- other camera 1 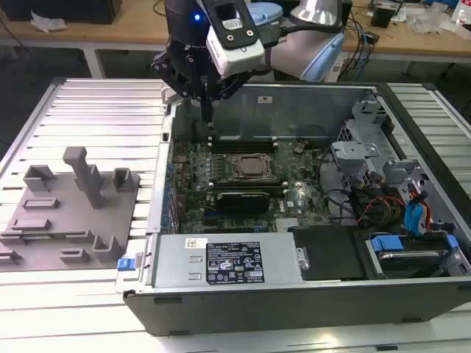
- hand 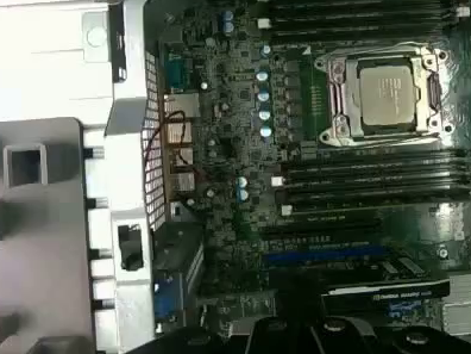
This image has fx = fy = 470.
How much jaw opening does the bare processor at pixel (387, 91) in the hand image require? 42 millimeters
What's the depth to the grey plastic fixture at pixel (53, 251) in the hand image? 363 millimeters
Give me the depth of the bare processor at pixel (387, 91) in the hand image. 353 millimeters
